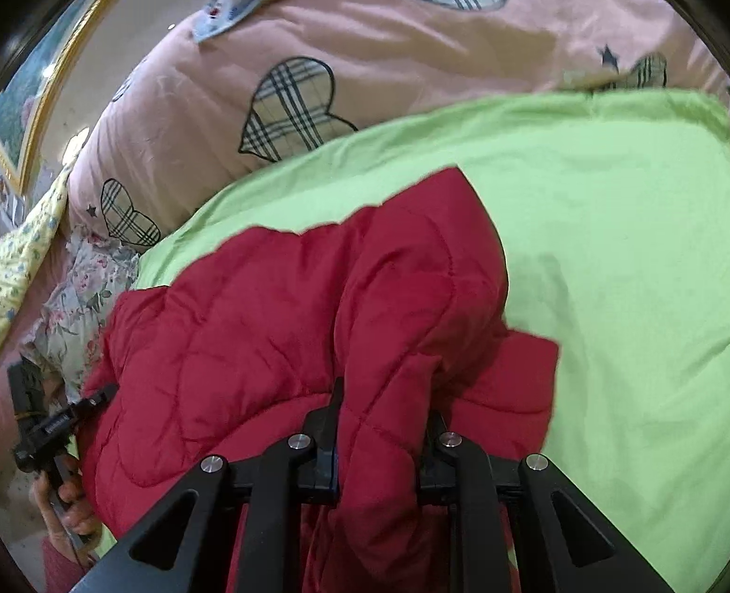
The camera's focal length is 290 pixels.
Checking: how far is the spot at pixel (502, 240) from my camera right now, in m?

Roughly 0.226 m from the viewpoint.

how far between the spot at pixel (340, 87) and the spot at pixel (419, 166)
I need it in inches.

Roughly 6.5 in.

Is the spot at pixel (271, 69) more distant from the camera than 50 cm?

no

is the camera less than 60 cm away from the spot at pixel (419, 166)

yes

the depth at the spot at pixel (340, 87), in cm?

It's roughly 32.6 cm from the lens.

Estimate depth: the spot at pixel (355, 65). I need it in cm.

30.3 cm or so.

